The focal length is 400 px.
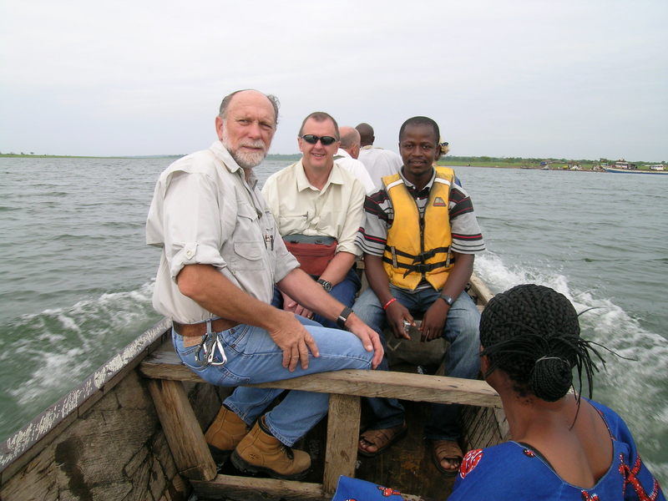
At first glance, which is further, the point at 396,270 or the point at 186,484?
the point at 396,270

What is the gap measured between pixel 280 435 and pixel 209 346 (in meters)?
0.73

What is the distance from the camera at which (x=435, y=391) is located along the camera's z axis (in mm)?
1942

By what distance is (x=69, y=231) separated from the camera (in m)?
12.5

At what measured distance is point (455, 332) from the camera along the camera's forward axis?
2717 millimetres

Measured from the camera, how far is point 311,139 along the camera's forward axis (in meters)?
3.19

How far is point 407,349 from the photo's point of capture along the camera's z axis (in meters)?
3.51

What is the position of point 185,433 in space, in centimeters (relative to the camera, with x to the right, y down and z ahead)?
(-79, 98, 216)

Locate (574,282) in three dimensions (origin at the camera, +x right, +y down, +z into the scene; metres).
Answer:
(5.31, 0.71, 8.93)

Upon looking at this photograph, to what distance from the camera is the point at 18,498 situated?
1418 mm

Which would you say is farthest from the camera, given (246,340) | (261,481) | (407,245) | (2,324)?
(2,324)

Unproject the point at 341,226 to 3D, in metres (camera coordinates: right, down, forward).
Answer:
(0.07, -0.20, 3.36)

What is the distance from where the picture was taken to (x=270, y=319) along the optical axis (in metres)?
1.84

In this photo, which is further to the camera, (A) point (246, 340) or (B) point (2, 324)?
(B) point (2, 324)

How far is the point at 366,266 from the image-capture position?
121 inches

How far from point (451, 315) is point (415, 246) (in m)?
0.56

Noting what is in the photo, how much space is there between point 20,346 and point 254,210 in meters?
5.49

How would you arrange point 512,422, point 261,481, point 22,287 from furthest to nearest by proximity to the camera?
1. point 22,287
2. point 261,481
3. point 512,422

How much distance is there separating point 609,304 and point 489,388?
7.30m

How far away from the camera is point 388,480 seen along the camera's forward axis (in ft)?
8.38

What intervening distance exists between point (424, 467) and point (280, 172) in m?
2.46

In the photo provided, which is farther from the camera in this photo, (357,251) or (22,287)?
(22,287)

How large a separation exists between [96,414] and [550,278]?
9.29 metres
